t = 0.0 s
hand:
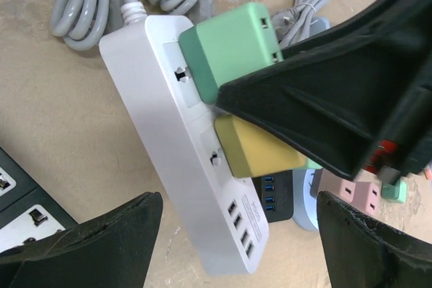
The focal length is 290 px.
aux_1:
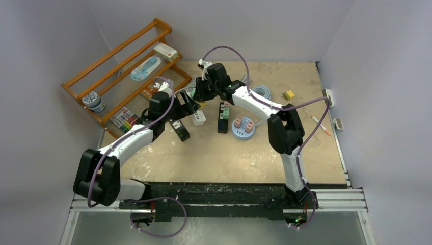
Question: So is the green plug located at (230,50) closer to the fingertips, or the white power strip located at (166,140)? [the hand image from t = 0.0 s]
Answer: the white power strip

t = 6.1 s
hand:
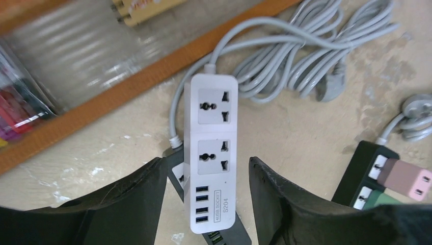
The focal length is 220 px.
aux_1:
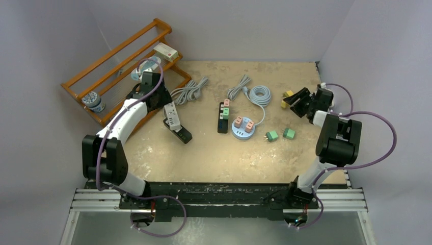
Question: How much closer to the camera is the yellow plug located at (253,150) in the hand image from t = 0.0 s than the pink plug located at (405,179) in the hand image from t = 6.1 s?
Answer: 111 millimeters

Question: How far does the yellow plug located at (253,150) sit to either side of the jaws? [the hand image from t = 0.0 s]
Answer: 8 millimeters right

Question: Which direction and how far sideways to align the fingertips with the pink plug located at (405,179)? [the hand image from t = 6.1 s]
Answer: 246 millimeters right

